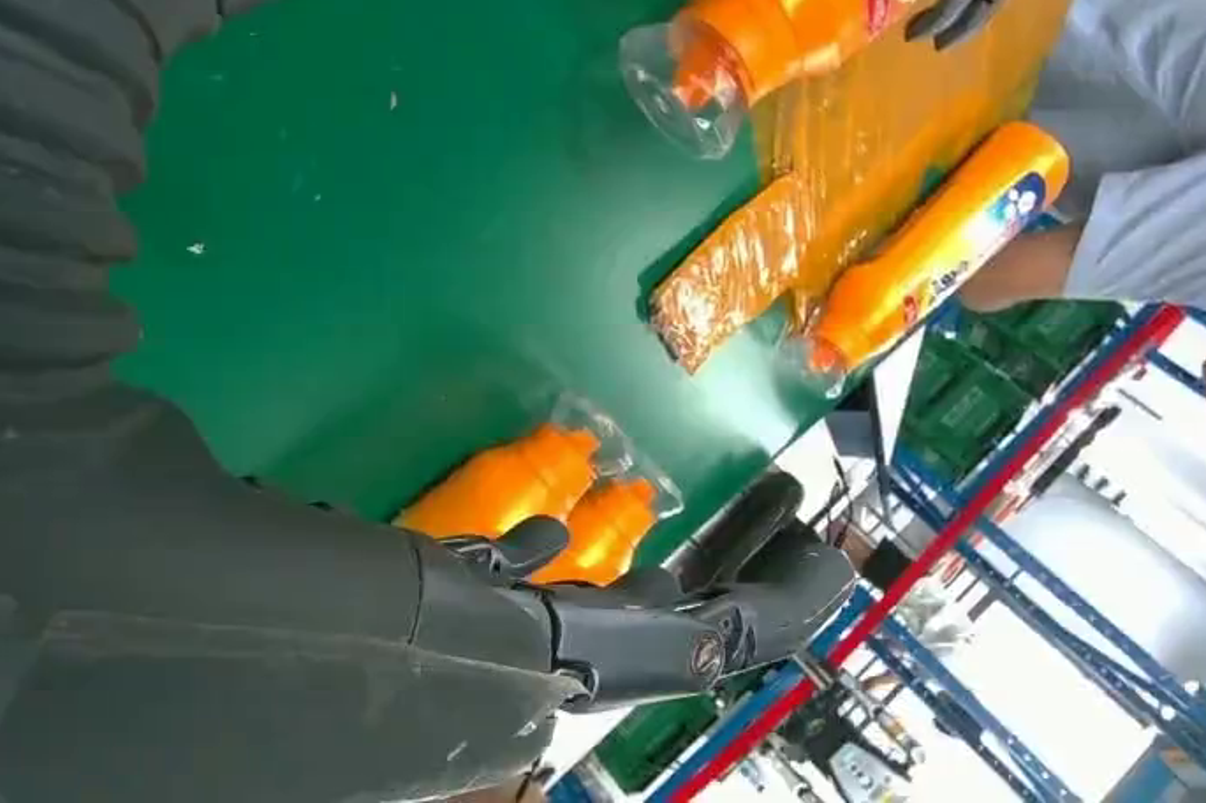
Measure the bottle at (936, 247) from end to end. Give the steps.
Actual span ≈ 26.4 cm
Endpoints: (808, 367), (1051, 140)
Span in the image = sqrt((1051 - 808)^2 + (367 - 140)^2) = 333 px
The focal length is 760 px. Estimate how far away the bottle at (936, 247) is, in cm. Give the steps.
Distance = focal length * actual span / span in the image = 760 * 26.4 / 333 = 60.3 cm
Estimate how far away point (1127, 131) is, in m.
0.66
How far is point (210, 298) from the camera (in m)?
0.28
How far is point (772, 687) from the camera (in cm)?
228.5
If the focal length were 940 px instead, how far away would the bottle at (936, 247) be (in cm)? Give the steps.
Distance = focal length * actual span / span in the image = 940 * 26.4 / 333 = 74.5 cm
